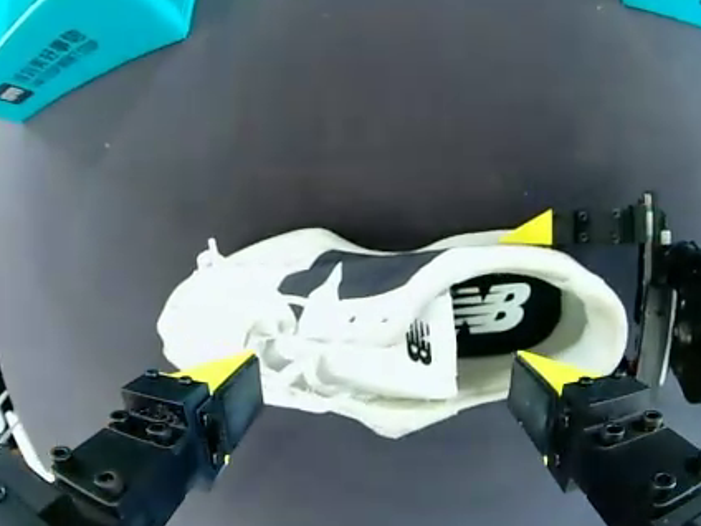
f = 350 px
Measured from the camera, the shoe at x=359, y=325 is 6.3 in away.
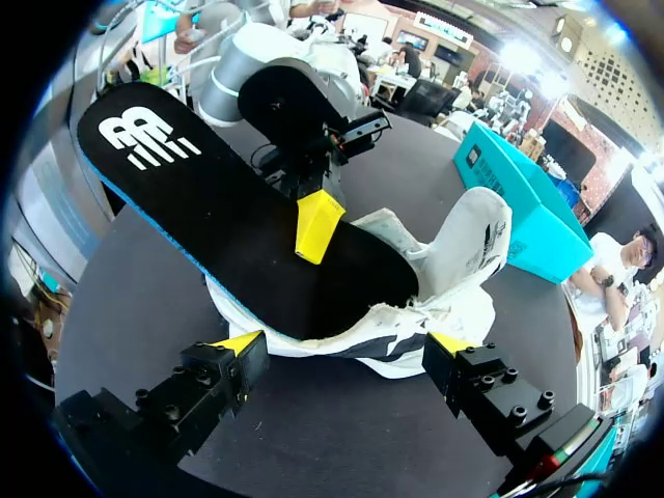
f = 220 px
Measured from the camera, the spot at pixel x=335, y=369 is 7.4 in away.
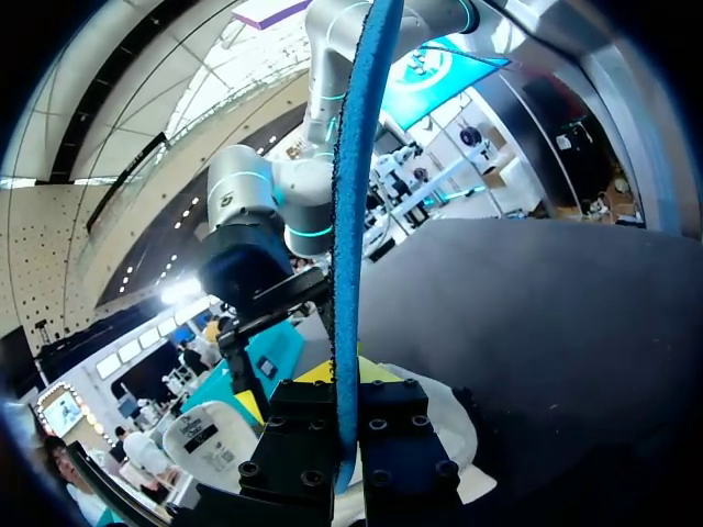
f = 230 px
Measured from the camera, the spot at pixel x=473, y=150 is 80.8 in away.
